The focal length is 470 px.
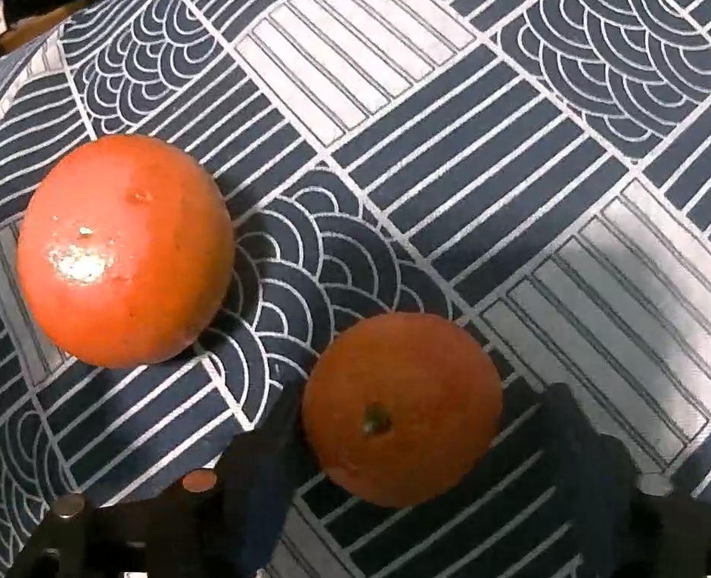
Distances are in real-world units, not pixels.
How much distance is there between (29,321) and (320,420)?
0.459ft

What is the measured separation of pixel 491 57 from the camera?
0.15 m

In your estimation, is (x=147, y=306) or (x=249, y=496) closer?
(x=249, y=496)

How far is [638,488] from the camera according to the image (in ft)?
0.23

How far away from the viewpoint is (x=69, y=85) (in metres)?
0.19

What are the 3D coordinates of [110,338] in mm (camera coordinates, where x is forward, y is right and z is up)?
(109, -64, -13)

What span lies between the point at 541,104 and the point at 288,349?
116 millimetres

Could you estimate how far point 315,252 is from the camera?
14.7 centimetres

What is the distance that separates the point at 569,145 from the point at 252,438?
12.8cm

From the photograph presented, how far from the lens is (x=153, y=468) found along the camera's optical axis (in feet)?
0.44

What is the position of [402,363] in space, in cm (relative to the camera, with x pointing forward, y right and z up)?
(9.5, 1.0, -1.5)

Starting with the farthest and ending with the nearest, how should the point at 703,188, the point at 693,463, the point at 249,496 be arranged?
1. the point at 703,188
2. the point at 693,463
3. the point at 249,496

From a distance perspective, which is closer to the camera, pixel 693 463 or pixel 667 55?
pixel 693 463

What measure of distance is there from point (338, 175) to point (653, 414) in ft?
0.40

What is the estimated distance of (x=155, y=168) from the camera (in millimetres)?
111

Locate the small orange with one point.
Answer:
(402, 405)

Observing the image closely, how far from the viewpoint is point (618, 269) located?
0.12m

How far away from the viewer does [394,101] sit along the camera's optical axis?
155 mm
